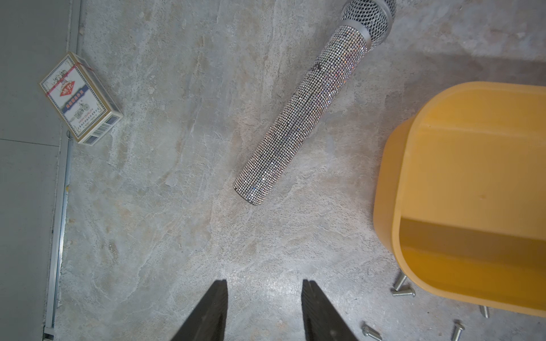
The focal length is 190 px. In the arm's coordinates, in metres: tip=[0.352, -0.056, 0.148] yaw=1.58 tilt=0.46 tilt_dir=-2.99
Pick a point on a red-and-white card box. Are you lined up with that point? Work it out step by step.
Red-and-white card box: pixel (79, 97)
Spot straight below the gripper: (274, 220)
Gap right in the picture ≈ -0.232 m
Gap up in the picture ≈ 0.142 m
Picture right, in the arm's axes = (cos(yaw), sin(yaw)) = (cos(1.58), sin(1.58)) = (-0.009, 1.000)
Picture up, in the arm's axes = (-sin(yaw), cos(yaw)) = (-1.000, -0.009)
Move = gap right · picture right + gap up · picture up = -0.232 · (-0.009, 1.000) + 0.142 · (-1.000, -0.009) = (-0.140, -0.233) m
Goal = tip + move = (0.352, -0.056) + (-0.140, -0.233) = (0.212, -0.289) m
Length of the move = √((-0.140)² + (-0.233)²) = 0.272 m
Lined up (within 0.02 m)? 0.272 ≥ 0.02, so no
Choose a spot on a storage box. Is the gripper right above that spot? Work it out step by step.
Storage box: pixel (443, 97)
Spot straight below the gripper: (274, 220)
Gap right in the picture ≈ 0.135 m
Gap up in the picture ≈ 0.109 m
Picture right, in the arm's axes = (cos(yaw), sin(yaw)) = (cos(1.58), sin(1.58)) = (-0.009, 1.000)
Picture up, in the arm's axes = (-sin(yaw), cos(yaw)) = (-1.000, -0.009)
Move = gap right · picture right + gap up · picture up = 0.135 · (-0.009, 1.000) + 0.109 · (-1.000, -0.009) = (-0.110, 0.134) m
Goal = tip + move = (0.352, -0.056) + (-0.110, 0.134) = (0.242, 0.078) m
Length of the move = √((-0.110)² + 0.134²) = 0.173 m
Lined up (within 0.02 m)? 0.173 ≥ 0.02, so no
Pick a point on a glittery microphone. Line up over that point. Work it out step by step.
Glittery microphone: pixel (295, 118)
Spot straight below the gripper: (274, 220)
Gap right in the picture ≈ 0.023 m
Gap up in the picture ≈ 0.105 m
Picture right, in the arm's axes = (cos(yaw), sin(yaw)) = (cos(1.58), sin(1.58)) = (-0.009, 1.000)
Picture up, in the arm's axes = (-sin(yaw), cos(yaw)) = (-1.000, -0.009)
Move = gap right · picture right + gap up · picture up = 0.023 · (-0.009, 1.000) + 0.105 · (-1.000, -0.009) = (-0.105, 0.022) m
Goal = tip + move = (0.352, -0.056) + (-0.105, 0.022) = (0.247, -0.034) m
Length of the move = √((-0.105)² + 0.022²) = 0.107 m
Lined up to begin with (within 0.02 m)? 0.107 ≥ 0.02, so no
